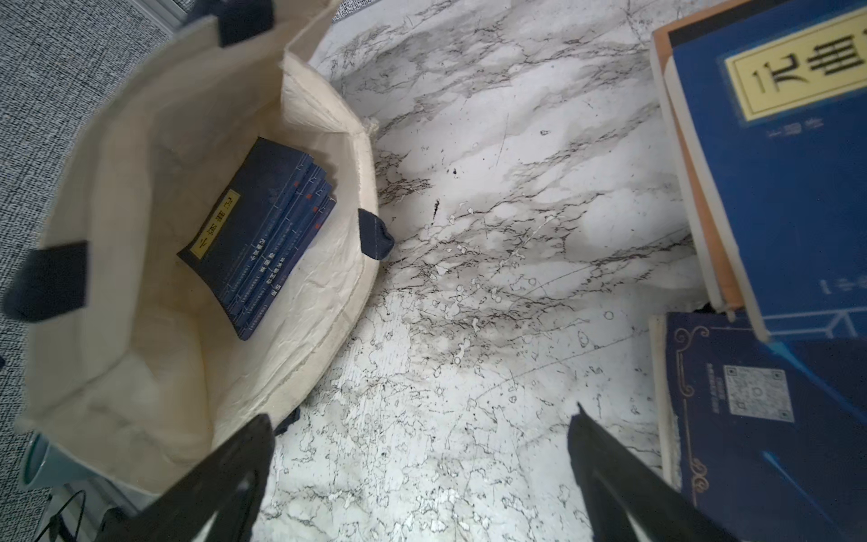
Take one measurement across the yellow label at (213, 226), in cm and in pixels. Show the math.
Actual span ~ 8.9 cm
Opposite edges: (195, 255), (235, 192)
Span in pixels = sqrt((235 - 195)**2 + (255 - 192)**2) = 75 px
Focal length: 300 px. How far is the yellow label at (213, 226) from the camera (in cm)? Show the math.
Depth = focal length * actual span / span in pixels = 300 * 8.9 / 75 = 35.6 cm
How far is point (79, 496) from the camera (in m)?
0.443
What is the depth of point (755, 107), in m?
0.131
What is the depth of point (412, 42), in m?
0.416
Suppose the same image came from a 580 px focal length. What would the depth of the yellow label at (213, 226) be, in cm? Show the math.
Depth = focal length * actual span / span in pixels = 580 * 8.9 / 75 = 68.8 cm
